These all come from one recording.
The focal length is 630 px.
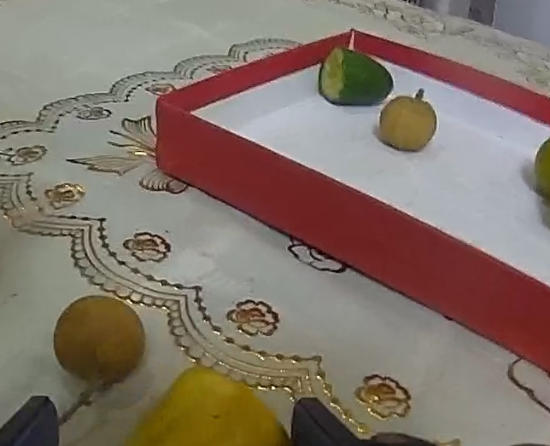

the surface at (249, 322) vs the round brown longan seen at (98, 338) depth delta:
3.8 centimetres.
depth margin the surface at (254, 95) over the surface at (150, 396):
15.1 centimetres.
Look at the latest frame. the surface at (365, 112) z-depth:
36.7 centimetres.
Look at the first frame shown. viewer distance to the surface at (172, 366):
19.3 centimetres.
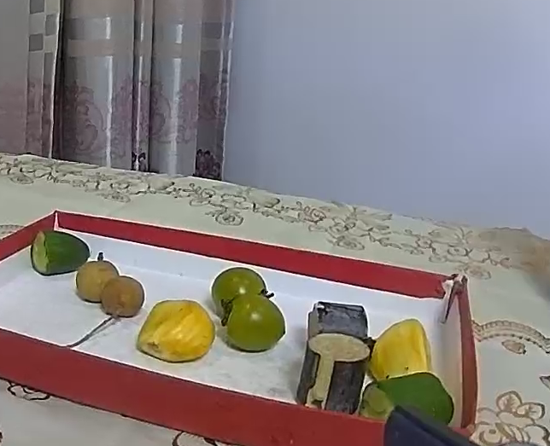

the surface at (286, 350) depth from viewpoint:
39.0 centimetres.
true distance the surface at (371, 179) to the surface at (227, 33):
47.0 centimetres.
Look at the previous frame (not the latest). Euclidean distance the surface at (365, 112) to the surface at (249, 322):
19.2 centimetres.
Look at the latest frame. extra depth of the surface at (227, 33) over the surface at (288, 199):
72.7 centimetres.
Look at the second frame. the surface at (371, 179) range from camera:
132.1 centimetres.
